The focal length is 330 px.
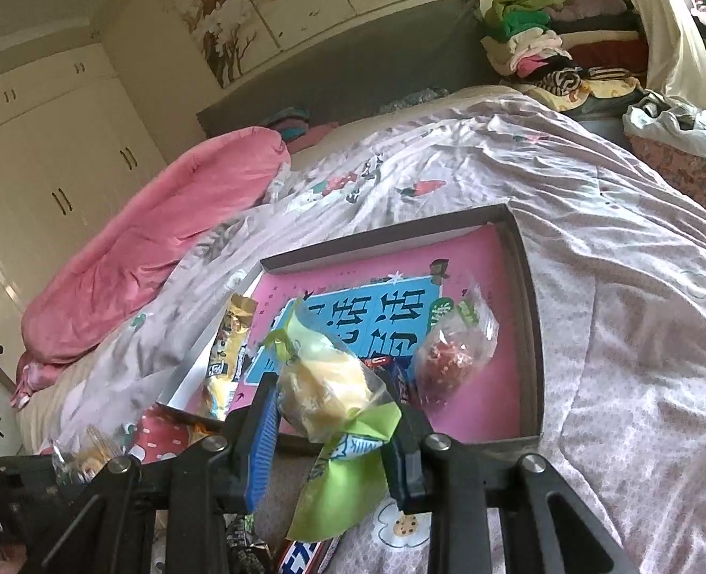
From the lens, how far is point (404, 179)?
53.2 cm

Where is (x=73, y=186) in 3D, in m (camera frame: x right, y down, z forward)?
(-2.116, -0.807, 1.713)

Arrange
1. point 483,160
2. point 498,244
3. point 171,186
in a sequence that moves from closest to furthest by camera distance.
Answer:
point 498,244 < point 483,160 < point 171,186

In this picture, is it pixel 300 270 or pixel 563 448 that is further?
pixel 300 270

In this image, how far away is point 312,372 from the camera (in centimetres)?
10.2

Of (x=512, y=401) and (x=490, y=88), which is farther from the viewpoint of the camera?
(x=490, y=88)

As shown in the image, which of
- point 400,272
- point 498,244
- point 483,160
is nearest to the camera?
point 498,244

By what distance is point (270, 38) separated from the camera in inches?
69.97

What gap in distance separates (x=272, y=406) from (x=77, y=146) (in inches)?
116.44

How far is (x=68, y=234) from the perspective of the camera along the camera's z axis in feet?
5.51

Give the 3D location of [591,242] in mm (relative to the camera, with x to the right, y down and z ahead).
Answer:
(200, -39, 216)

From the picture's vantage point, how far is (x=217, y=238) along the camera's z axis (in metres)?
0.66

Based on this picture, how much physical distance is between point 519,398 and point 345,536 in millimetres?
122

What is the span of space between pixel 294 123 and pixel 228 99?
728 millimetres

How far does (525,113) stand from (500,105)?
0.12 m

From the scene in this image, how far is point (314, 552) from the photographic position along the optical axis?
0.12 m

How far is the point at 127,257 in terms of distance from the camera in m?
0.65

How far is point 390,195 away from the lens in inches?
19.70

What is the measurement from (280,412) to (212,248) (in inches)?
24.33

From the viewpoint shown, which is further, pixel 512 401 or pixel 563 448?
pixel 512 401

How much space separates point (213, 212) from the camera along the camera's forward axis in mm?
799

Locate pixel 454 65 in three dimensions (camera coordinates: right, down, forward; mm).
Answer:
(623, -1297, 1523)

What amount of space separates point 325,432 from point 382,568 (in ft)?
0.32
